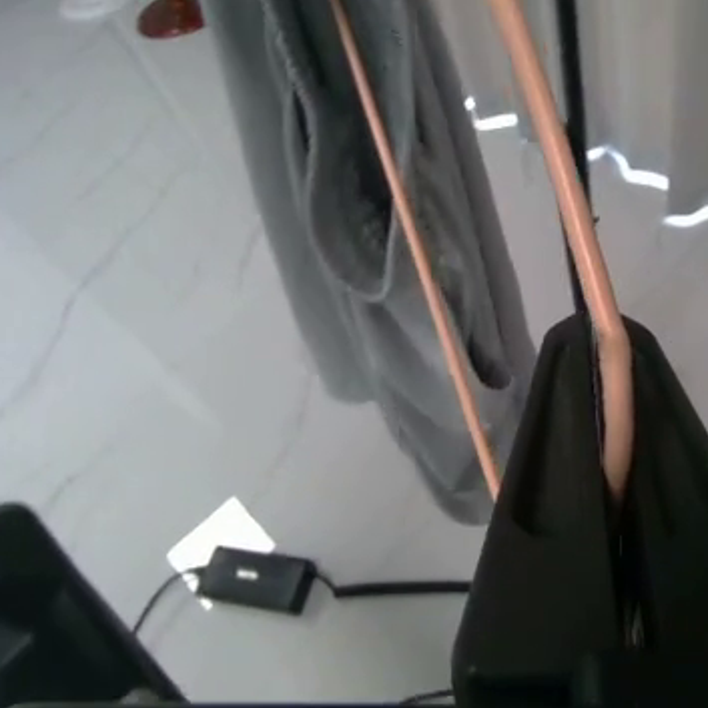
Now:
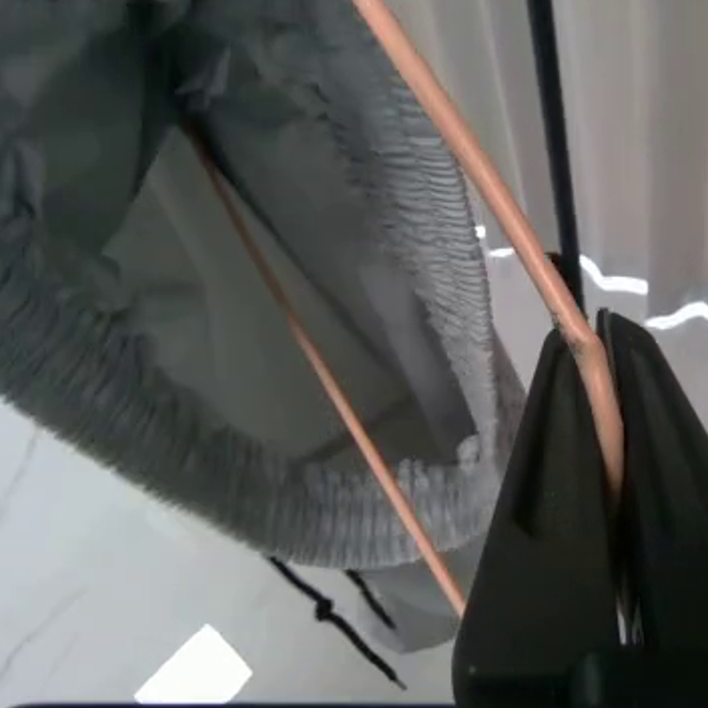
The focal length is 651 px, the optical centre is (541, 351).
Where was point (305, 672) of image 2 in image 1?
[317, 525]
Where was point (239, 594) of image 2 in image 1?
[258, 454]
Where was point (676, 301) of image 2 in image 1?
[697, 202]
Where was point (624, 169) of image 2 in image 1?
[652, 59]
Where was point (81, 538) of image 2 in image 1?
[114, 396]
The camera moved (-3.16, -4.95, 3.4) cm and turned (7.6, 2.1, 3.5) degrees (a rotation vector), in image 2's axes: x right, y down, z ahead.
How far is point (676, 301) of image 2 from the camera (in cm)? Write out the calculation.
In image 1: (697, 202)
Lens distortion: small
Without the rotation = (697, 202) rotated by (-7.6, -2.1, -3.5) degrees = (662, 283)
Disparity in y = 283 − 301 = -18 px
Pixels from centre = 283 − 351 = -68 px
Depth = (focal length × move down − pixels from centre × move ahead) / disparity = (651 × (-4.95) − (-68) × 3.4) / (-18) = (-3222.45 − (-231.2)) / (-18) = -2991.25 / (-18) = 166.2 cm
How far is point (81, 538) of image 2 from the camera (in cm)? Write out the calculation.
In image 1: (114, 396)
Lens distortion: too large to triangulate
Depth ≈ 142.5 cm
